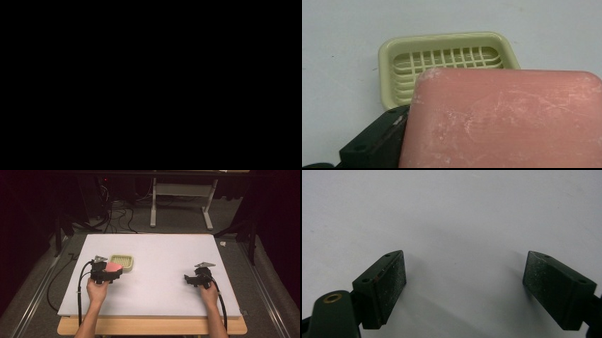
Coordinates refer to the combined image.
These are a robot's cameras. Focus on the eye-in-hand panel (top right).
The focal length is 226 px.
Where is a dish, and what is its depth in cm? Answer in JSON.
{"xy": [446, 61], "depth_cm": 22.5}
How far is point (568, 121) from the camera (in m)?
0.08
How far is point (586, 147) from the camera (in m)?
0.07
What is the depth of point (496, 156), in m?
0.07
